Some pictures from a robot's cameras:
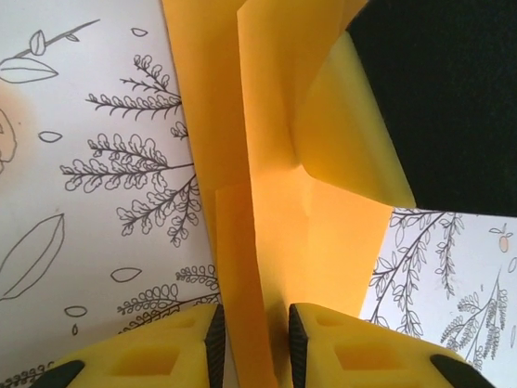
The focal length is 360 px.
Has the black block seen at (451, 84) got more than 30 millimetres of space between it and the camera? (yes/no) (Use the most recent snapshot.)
Yes.

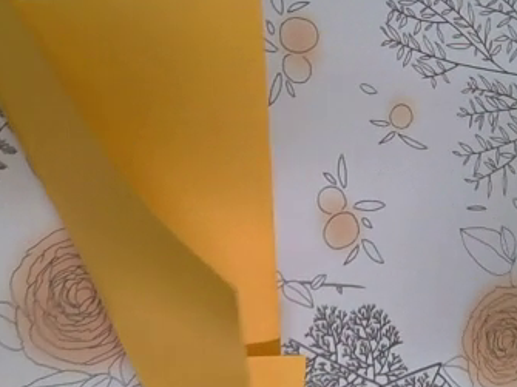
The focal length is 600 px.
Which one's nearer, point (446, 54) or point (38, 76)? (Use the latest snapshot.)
Point (38, 76).

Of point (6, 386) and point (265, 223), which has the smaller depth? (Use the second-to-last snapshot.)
Point (6, 386).

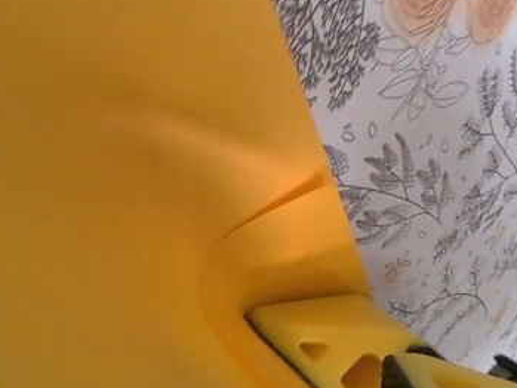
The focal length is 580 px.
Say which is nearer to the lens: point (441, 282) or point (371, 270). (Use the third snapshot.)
Point (371, 270).

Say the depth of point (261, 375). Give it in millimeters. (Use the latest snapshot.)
136 millimetres.

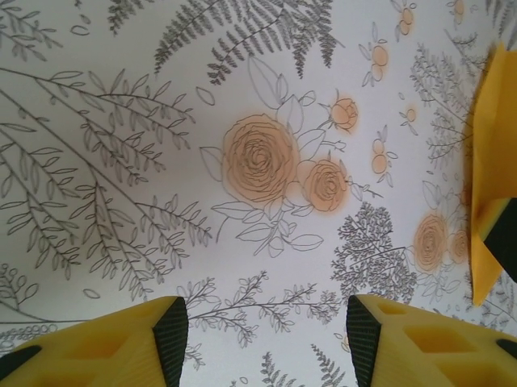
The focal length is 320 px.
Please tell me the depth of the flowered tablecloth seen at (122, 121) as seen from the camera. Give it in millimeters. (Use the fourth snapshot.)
111 millimetres.

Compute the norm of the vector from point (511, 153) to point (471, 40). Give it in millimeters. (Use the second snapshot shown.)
41 millimetres.

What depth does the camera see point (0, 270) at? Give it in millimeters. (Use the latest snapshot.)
96 millimetres.

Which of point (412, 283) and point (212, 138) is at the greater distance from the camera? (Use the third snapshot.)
Point (412, 283).

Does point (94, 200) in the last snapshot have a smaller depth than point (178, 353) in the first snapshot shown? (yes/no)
No.

